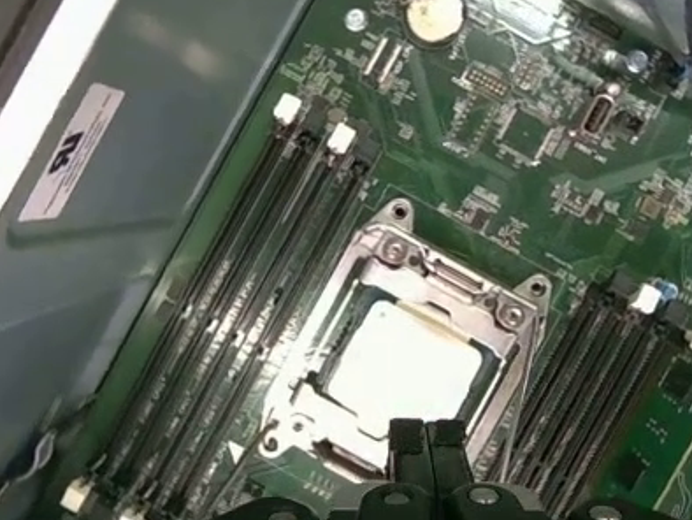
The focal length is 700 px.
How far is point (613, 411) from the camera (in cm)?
24.5
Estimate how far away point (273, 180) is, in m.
0.245
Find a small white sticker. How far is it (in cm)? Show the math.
Position in the image: (95, 113)
Endpoints: (36, 221), (109, 86)
Apparent size = √((109 − 36)² + (221 − 86)²) = 153 px
Actual size ≈ 3.0 cm
Depth = focal length × actual size / apparent size = 700 × 3.0 / 153 = 13.7 cm
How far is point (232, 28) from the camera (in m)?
0.191
